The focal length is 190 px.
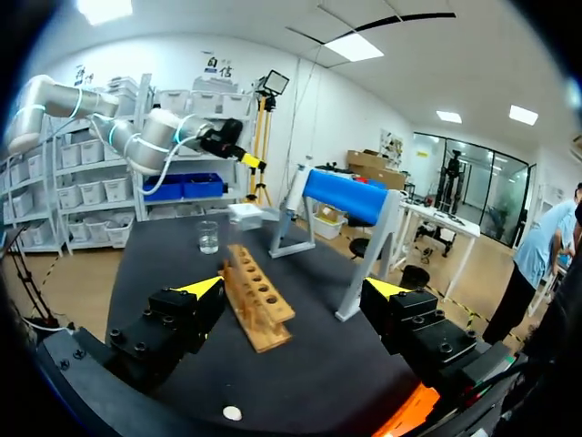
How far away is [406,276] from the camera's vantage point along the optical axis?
134.1 centimetres

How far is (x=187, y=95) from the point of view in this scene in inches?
53.31

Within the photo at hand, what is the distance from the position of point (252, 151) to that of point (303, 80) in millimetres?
1607

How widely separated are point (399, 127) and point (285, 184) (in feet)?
12.412

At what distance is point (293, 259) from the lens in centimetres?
56.1

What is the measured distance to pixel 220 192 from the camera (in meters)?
1.842

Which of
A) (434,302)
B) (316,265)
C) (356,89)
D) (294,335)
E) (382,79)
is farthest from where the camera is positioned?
(356,89)

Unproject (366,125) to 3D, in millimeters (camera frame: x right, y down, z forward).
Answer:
(1488, -1830, 3539)

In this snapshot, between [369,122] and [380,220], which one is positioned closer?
[380,220]

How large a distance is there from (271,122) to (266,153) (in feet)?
1.475

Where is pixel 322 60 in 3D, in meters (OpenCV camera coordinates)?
(0.439, -2.442, 2.354)

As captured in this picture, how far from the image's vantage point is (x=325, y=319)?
35.3 cm

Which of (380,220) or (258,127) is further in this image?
(258,127)

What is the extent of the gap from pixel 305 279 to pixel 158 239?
1.680 feet

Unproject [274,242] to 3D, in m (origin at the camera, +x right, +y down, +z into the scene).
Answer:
(-0.061, 0.088, 0.558)

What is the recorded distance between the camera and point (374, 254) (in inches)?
12.58

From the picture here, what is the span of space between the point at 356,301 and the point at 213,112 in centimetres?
197.1

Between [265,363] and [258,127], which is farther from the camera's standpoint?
[258,127]

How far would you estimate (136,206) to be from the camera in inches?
55.82

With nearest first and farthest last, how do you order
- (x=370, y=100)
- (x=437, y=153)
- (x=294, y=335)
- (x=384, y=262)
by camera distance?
1. (x=294, y=335)
2. (x=384, y=262)
3. (x=370, y=100)
4. (x=437, y=153)

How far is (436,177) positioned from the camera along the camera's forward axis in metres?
4.503

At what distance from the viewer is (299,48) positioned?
2.023 metres

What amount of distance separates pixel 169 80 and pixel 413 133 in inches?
246.90
